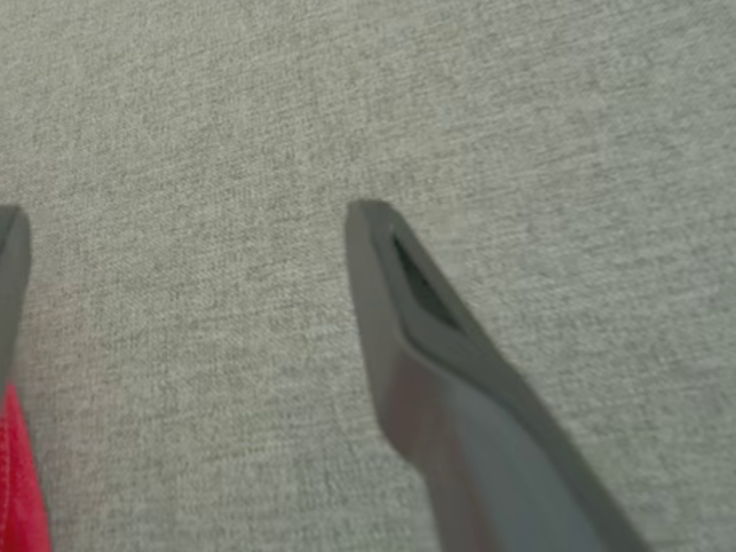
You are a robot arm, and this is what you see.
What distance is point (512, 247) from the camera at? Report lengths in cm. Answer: 16 cm, roughly.
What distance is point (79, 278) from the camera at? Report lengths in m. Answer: Looks like 0.18 m.
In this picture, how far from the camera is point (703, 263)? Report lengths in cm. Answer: Roughly 15 cm from the viewpoint.
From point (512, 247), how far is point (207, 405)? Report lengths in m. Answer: 0.07 m or so.
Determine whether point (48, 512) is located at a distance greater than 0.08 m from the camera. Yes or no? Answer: yes
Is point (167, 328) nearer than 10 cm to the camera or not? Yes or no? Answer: no
